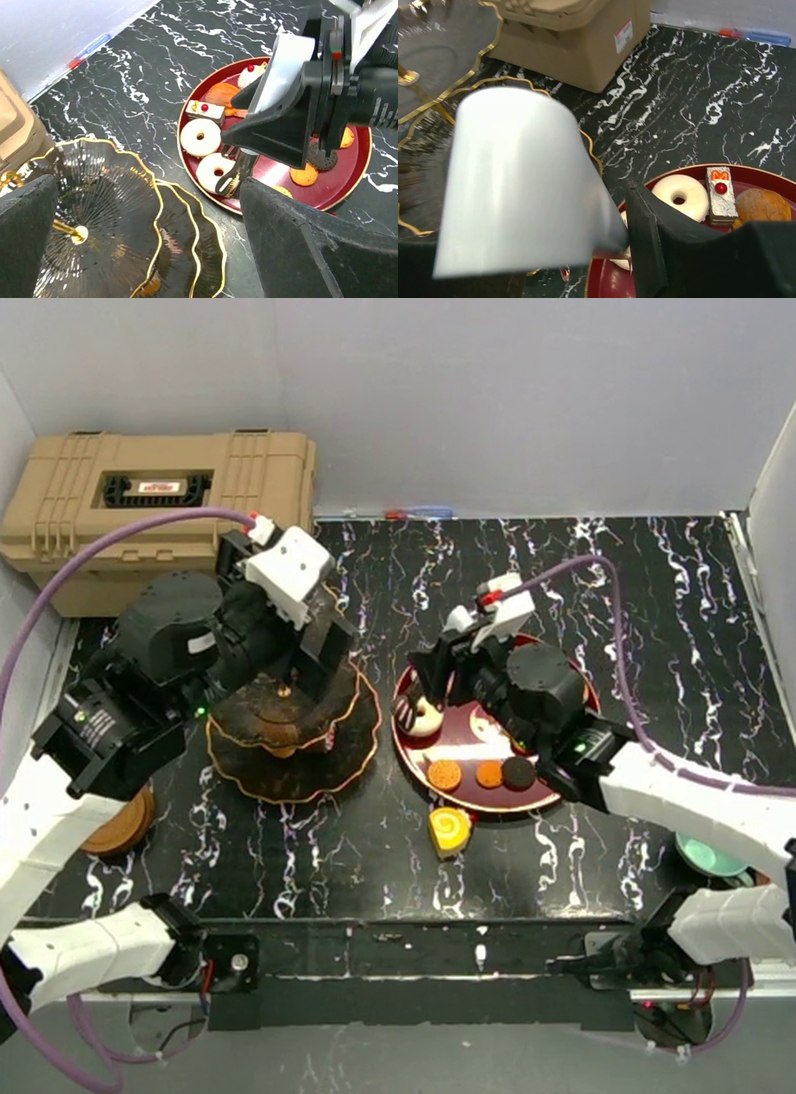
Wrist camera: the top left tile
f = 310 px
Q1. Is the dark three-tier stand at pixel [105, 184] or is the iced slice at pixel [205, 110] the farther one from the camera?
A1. The iced slice.

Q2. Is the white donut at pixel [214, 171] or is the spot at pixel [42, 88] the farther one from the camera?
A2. The spot at pixel [42, 88].

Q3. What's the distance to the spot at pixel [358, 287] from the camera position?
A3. 7.1 cm.

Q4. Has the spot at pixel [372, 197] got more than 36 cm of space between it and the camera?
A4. Yes.

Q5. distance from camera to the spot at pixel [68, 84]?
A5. 65.0 cm.

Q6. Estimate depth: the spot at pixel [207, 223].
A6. 46.9 cm.

